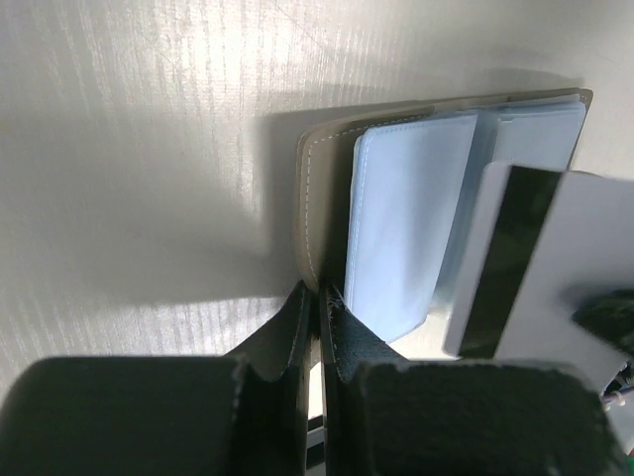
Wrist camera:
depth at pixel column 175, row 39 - 9.5 centimetres.
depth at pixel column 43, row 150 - 9.4 centimetres.
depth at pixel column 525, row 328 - 14.2 centimetres.
